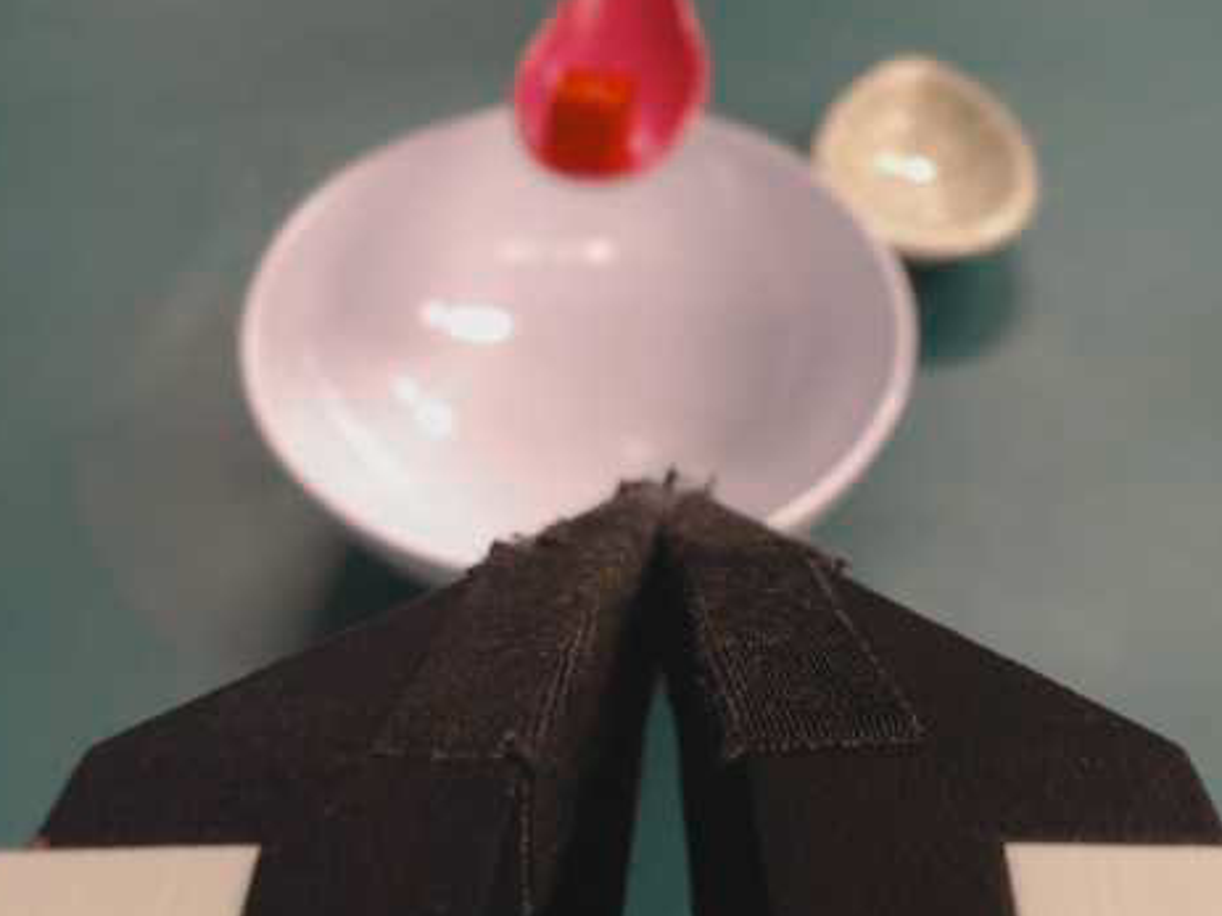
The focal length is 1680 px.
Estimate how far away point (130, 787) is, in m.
0.07
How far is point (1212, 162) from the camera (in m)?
0.47
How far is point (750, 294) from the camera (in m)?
0.40
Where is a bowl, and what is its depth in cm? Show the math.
Pixel: (407, 444)
Opposite edges: (240, 369), (906, 284)
Size in pixels = √((906 − 240)² + (369 − 284)²) = 671 px
Real size ≈ 14.6 cm
Distance = focal length × real size / size in pixels = 1680 × 14.6 / 671 = 36.6 cm
